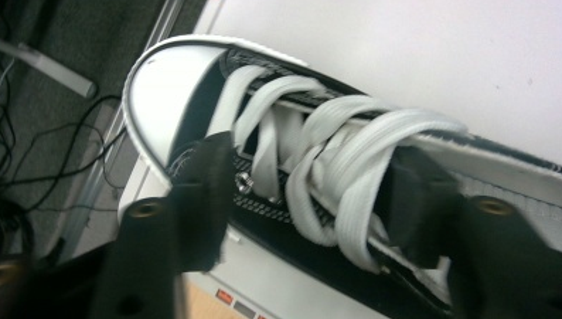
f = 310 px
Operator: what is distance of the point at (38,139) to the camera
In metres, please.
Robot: 1.35 m
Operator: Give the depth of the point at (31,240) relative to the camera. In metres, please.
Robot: 1.31 m
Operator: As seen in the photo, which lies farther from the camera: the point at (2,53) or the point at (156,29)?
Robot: the point at (2,53)
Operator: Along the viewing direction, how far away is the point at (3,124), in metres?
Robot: 1.41 m
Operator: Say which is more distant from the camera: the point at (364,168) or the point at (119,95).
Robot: the point at (119,95)
